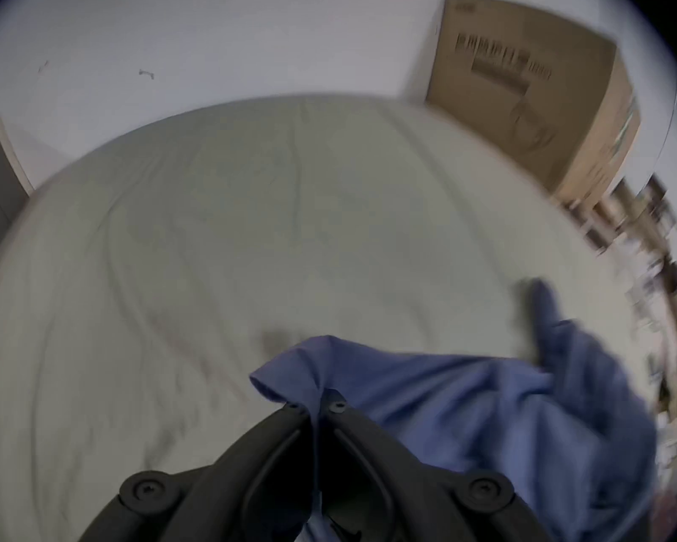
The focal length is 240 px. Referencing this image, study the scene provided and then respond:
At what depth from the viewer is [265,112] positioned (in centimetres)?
51.0

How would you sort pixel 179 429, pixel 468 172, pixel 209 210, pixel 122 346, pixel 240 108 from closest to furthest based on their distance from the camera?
pixel 179 429, pixel 122 346, pixel 209 210, pixel 468 172, pixel 240 108

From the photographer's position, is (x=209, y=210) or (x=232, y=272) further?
(x=209, y=210)

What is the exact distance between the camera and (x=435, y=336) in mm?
177

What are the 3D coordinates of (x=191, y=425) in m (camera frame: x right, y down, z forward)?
(-0.094, 0.099, 0.113)

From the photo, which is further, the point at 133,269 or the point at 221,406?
the point at 133,269

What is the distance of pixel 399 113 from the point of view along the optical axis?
58.2cm

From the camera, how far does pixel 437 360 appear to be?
0.534 ft

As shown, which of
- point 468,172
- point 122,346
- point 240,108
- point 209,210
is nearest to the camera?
point 122,346

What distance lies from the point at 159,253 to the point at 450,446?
0.31 meters

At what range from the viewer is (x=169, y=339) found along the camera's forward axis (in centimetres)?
14.8

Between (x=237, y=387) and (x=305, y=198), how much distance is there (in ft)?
0.68

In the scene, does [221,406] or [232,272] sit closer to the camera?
[221,406]

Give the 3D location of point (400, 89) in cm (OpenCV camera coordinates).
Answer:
(24.1, -66.5, 71.1)

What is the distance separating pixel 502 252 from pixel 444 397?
199mm

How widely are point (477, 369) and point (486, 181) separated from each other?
0.36 meters

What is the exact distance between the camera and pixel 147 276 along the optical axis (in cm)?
18.2

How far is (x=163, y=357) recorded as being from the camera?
0.453 feet

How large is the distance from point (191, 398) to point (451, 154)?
0.54 meters

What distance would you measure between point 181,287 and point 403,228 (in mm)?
225

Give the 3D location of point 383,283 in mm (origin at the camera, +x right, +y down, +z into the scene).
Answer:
(39, 11, 202)

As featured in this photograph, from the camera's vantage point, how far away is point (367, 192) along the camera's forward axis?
0.939 ft

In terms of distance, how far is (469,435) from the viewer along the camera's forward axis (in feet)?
0.44
